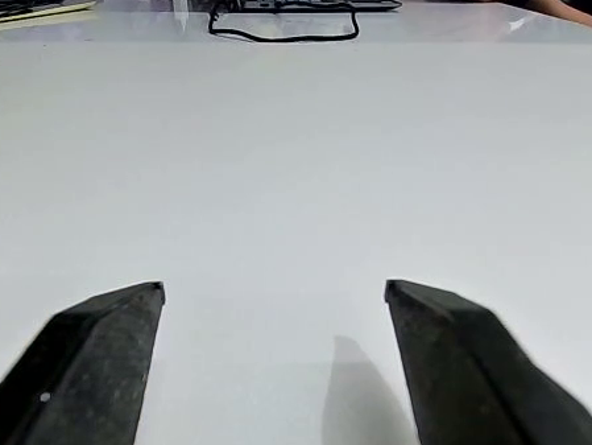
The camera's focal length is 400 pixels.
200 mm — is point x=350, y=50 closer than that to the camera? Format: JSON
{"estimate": false}
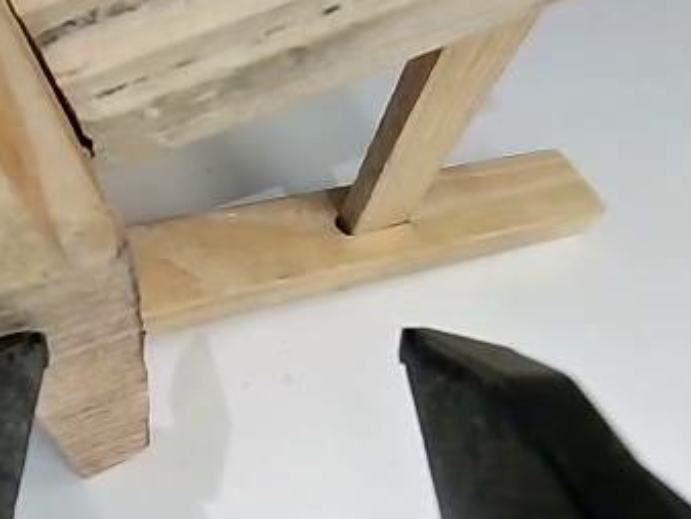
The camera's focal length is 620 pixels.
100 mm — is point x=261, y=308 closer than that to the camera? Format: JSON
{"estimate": false}
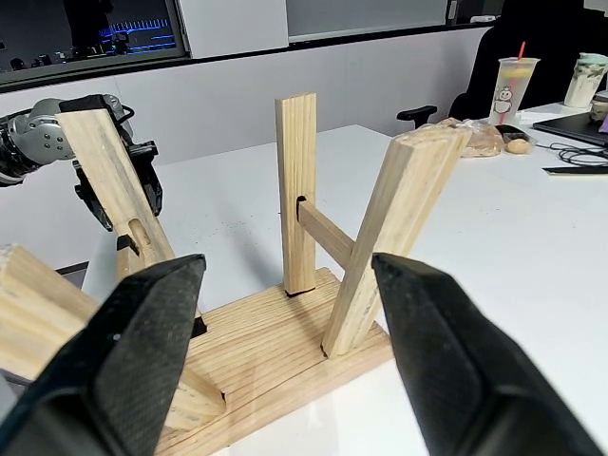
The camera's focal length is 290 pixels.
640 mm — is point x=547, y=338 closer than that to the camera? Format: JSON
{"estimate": true}
